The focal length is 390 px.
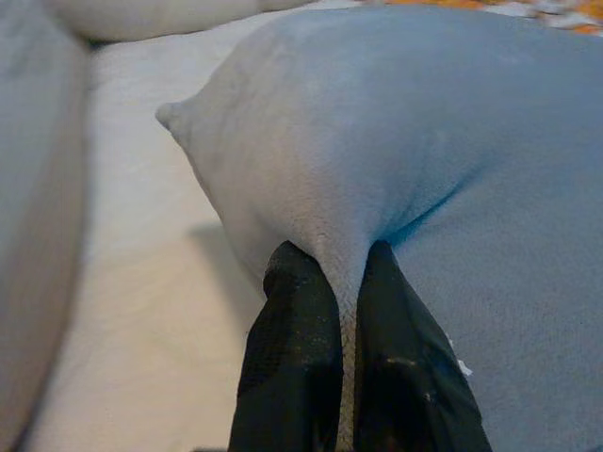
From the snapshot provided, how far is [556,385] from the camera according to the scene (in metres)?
0.091

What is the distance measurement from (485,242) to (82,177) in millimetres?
497

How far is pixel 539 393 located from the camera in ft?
0.292

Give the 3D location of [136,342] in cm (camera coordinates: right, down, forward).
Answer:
(-14.3, 9.6, 32.3)

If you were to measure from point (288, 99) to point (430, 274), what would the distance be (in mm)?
68

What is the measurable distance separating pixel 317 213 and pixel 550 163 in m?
0.092

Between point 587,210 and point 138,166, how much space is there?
51.1cm

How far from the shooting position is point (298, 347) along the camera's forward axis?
0.198ft

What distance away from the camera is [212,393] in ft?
0.948

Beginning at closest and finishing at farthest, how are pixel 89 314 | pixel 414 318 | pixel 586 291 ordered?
pixel 414 318 → pixel 586 291 → pixel 89 314

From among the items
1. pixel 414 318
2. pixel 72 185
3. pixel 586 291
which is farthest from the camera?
pixel 72 185

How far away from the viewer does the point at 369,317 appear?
0.064 meters

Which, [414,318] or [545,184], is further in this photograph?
[545,184]

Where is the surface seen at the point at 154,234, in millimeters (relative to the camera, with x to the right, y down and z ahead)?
(-164, 7, 417)

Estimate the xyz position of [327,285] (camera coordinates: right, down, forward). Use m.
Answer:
(0.004, 0.011, 0.071)

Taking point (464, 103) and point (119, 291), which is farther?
point (119, 291)

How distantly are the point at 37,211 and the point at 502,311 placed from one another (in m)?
0.386

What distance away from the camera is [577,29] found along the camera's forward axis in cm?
69.9

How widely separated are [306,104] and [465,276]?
64 mm

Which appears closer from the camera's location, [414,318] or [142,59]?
[414,318]

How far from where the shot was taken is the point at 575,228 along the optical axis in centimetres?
11.8

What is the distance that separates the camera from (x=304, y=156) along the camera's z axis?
0.092m

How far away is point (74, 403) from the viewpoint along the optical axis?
0.288m
